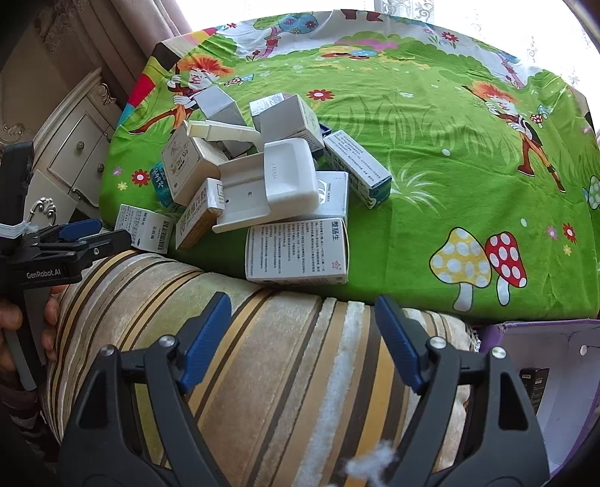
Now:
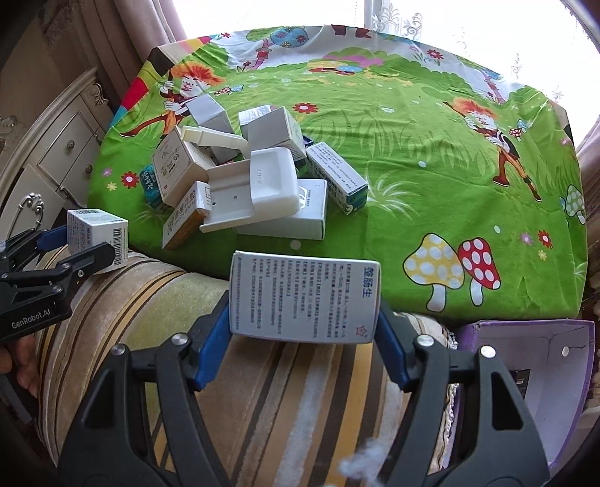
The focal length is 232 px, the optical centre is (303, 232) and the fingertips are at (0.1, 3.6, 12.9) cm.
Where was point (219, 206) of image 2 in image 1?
[233, 204]
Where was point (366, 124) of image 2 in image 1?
[385, 110]
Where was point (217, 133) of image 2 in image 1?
[227, 127]
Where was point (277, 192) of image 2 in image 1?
[294, 188]
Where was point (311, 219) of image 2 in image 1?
[332, 215]
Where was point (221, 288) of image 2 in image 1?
[240, 288]
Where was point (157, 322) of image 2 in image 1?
[173, 324]
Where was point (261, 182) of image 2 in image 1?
[276, 178]
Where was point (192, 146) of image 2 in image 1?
[202, 141]
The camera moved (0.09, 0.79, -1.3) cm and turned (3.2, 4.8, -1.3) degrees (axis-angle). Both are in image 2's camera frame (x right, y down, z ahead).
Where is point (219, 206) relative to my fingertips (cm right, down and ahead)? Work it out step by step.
Match in image 1: (233, 204)
Lens distortion: small
Without the rotation = (233, 204) rotated by (-3.2, -4.8, 1.3) degrees = (212, 215)
Parallax in y = 215 - 206 = 9 px, too small to triangulate
Depth: about 18.8 cm
Right of the camera: about -7.2 cm
Down from the camera: about -2.2 cm
From the fingertips = (right, down, depth) - fingertips = (-7.2, -2.2, 18.8) - (0.1, 3.6, 12.9) = (-7.3, -5.8, 5.9) cm
Is that point where the fingertips would close? no
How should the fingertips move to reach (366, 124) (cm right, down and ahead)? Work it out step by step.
Match in image 1: (385, 110)
Lens distortion: too large to triangulate
Depth: about 28.5 cm
Right of the camera: about 8.6 cm
Down from the camera: about -14.9 cm
From the fingertips = (right, down, depth) - fingertips = (8.6, -14.9, 28.5) - (0.1, 3.6, 12.9) = (8.5, -18.5, 15.6) cm
Is that point where the fingertips would close? no
